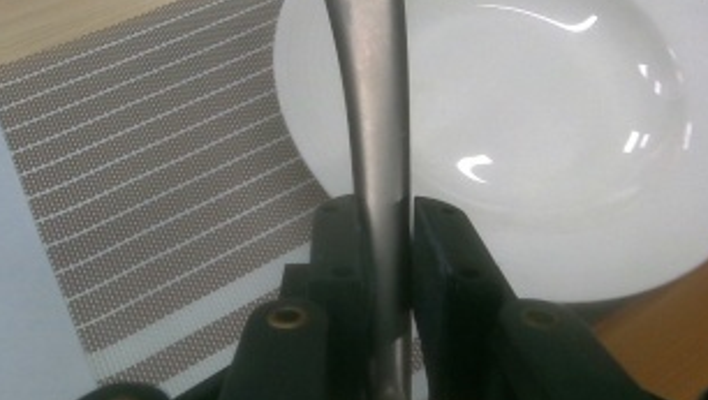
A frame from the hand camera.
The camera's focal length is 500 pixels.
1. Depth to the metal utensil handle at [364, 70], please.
100 mm
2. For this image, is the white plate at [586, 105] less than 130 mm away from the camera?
no
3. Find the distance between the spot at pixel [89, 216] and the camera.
208 mm
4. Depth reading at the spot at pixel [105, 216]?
209 mm
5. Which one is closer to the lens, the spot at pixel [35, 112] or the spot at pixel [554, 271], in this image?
the spot at pixel [554, 271]
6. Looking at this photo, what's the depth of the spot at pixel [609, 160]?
226 mm
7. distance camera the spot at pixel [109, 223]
208 mm
